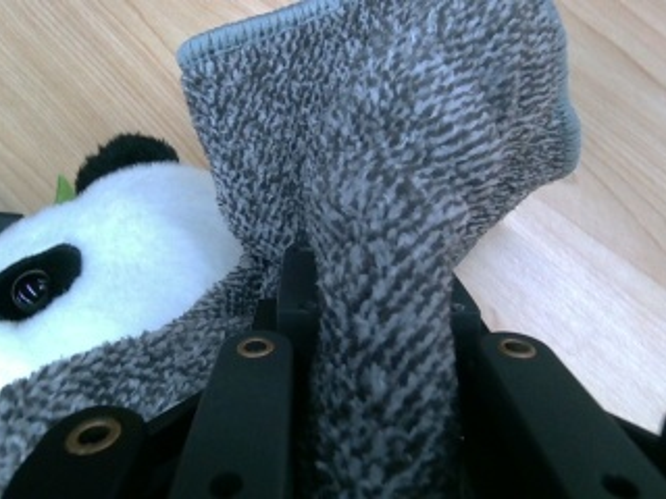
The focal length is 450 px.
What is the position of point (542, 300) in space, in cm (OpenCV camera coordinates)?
(8.1, 2.0, 17.8)

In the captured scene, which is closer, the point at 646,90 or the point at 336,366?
the point at 336,366

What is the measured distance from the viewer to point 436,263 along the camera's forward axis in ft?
0.239

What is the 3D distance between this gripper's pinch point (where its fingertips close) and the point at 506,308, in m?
0.093

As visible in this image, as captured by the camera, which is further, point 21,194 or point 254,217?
point 21,194

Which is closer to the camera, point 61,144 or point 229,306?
point 229,306

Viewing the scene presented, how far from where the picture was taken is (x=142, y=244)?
0.124 m

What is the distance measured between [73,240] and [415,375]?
10.5 cm

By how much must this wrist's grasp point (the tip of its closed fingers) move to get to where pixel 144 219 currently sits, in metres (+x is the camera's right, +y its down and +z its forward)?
(-0.059, -0.015, 0.014)

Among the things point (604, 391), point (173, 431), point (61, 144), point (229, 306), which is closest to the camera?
point (173, 431)

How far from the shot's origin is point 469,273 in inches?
7.23

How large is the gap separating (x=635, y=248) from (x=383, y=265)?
14.8cm

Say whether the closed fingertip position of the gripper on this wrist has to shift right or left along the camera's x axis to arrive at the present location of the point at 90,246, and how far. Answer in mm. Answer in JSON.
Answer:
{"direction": "left", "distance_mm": 73}

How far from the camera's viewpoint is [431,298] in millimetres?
71

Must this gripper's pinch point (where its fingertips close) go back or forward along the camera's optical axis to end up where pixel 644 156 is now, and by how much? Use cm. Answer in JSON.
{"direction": "forward", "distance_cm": 6.4}

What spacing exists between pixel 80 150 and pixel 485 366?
0.739 ft

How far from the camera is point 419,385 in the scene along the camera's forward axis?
0.222 feet

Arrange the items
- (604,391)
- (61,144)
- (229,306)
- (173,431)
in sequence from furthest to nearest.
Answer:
(61,144), (604,391), (229,306), (173,431)

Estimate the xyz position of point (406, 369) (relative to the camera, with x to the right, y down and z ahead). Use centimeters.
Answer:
(1.1, 1.8, 6.8)

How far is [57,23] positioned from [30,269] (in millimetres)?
181

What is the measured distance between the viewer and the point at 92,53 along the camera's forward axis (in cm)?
22.8

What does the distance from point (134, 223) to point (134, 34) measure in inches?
5.84

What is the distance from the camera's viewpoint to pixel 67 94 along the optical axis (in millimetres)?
228

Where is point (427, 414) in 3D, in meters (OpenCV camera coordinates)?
(0.014, 0.025, 0.067)

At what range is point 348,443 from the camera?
67 mm

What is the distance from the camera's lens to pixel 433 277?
0.236 ft

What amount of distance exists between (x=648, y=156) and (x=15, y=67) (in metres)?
0.304
